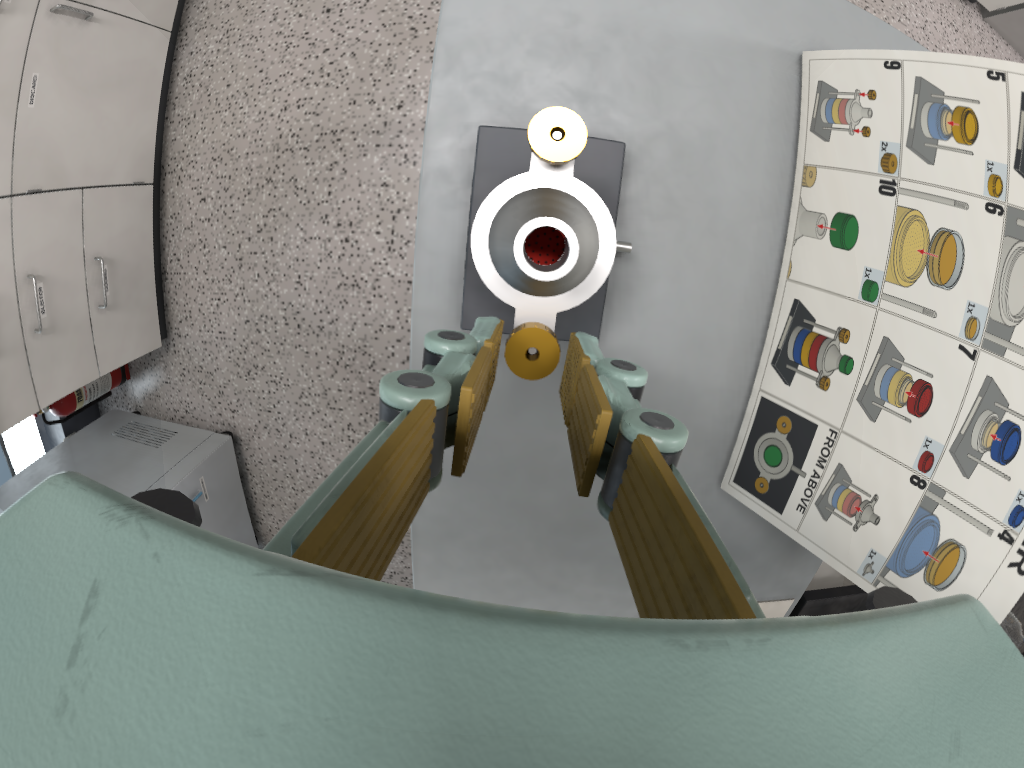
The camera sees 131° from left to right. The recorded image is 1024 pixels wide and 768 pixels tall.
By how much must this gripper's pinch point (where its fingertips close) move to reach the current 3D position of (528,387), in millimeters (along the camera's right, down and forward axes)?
(5, 8, 181)

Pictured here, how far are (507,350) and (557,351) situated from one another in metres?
0.03

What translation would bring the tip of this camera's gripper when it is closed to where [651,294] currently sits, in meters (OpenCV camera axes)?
(0.104, -0.067, 0.147)

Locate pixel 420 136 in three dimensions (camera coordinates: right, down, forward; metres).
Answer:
(-0.243, -0.658, 1.050)

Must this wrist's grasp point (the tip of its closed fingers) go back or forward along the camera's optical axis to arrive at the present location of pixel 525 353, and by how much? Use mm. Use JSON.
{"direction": "forward", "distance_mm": 26}

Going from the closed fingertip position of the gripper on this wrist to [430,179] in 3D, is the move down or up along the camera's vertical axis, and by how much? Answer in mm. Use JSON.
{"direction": "up", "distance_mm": 155}

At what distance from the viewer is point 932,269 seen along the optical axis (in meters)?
0.21

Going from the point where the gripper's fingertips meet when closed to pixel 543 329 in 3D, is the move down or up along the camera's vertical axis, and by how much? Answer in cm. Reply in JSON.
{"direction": "up", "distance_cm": 2.2}

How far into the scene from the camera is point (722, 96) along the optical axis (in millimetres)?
282

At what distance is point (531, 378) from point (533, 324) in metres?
0.03

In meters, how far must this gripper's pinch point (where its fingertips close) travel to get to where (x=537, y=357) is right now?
0.03

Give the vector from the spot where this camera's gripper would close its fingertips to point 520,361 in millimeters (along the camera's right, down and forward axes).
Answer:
(-4, -6, 27)

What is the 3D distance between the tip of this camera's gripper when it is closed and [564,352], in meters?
0.17

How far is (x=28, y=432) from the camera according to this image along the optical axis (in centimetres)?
120.7

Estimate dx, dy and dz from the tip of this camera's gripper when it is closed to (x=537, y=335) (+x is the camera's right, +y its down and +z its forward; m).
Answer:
(0.004, -0.019, 0.022)

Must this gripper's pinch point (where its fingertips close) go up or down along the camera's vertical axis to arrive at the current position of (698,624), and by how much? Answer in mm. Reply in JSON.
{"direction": "down", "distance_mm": 25}

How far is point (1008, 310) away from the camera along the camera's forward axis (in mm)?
157

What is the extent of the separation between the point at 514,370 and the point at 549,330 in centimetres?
2.7

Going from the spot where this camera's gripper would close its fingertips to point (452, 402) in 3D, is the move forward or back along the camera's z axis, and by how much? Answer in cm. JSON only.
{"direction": "back", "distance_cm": 5.3}

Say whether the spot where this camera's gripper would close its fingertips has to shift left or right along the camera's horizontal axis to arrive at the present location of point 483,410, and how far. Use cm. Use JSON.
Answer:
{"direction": "left", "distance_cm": 2.1}
